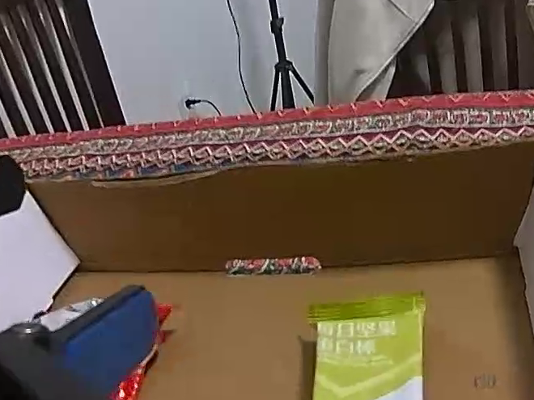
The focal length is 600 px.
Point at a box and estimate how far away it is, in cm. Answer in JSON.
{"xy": [481, 229], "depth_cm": 32.5}
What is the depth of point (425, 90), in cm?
113.2
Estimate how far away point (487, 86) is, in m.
1.104
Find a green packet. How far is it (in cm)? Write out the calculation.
Pixel: (368, 381)
Opposite edges: (313, 374), (421, 375)
Size in the image = √((421 − 313)² + (375 − 374)²) = 108 px
Physical size ≈ 4.3 cm
Distance = focal length × physical size / size in the image = 600 × 4.3 / 108 = 23.9 cm
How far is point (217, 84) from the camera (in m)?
1.687
